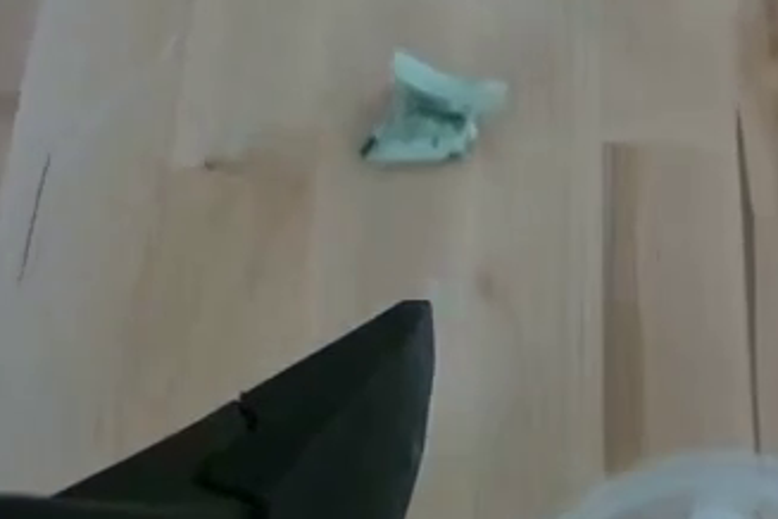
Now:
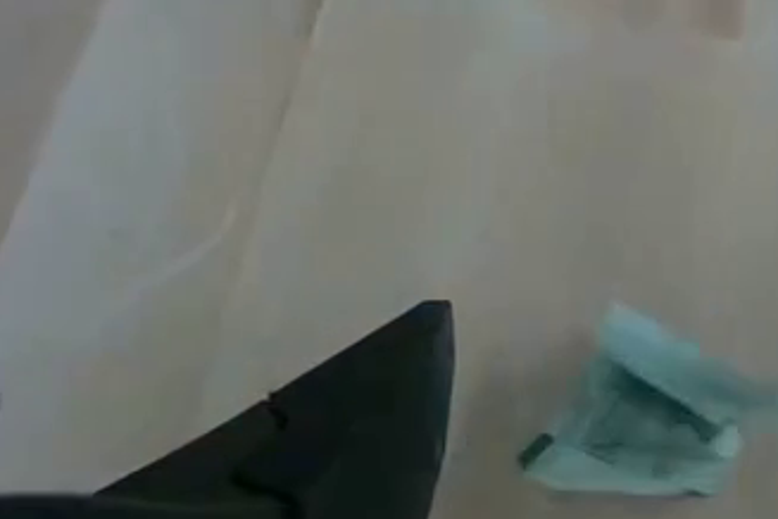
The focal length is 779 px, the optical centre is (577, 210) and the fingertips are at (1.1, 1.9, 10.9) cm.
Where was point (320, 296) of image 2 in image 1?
[235, 83]
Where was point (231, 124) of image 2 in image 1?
out of view
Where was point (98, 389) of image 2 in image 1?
[108, 152]
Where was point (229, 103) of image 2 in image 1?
out of view
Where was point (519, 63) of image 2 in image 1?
out of view
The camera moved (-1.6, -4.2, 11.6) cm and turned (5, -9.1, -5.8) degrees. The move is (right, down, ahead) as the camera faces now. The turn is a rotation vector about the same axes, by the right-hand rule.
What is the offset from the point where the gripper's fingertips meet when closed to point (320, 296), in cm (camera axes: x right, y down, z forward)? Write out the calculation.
In image 1: (235, 83)
Lens distortion: small
Without the rotation = (235, 83) rotated by (-5, 9.1, 5.8) degrees = (387, 131)
Shift in y = 131 - 296 = -165 px
Pixels from centre = 131 - 210 = -79 px
Depth = (focal length * move down - pixels from centre * move ahead) / shift = (779 * (-4.2) - (-79) * 11.6) / (-165) = (-3271.8 - (-916.4)) / (-165) = -2355.4 / (-165) = 14.3 cm
Right of the camera = (x - centre x) * depth / focal length = (320 - 577) * 14.3 / 779 = -4.7 cm
Down from the camera = (y - centre y) * depth / focal length = (296 - 210) * 14.3 / 779 = 1.6 cm
Offset = (right, down, depth) - fingertips = (-4.7, 1.6, 14.3) - (1.1, 1.9, 10.9) = (-5.8, -0.3, 3.4) cm
Between the fingers? no
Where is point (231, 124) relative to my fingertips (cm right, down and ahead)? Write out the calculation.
In image 1: out of view, so can't triangulate
Depth by eye ~ 15.1 cm
Right of the camera = (x - centre x) * depth / focal length = (231 - 577) * 15.1 / 779 = -6.7 cm
Down from the camera = (y - centre y) * depth / focal length = (124 - 210) * 15.1 / 779 = -1.7 cm
Offset = (right, down, depth) - fingertips = (-6.7, -1.7, 15.1) - (1.1, 1.9, 10.9) = (-7.8, -3.6, 4.2) cm
Between the fingers? no
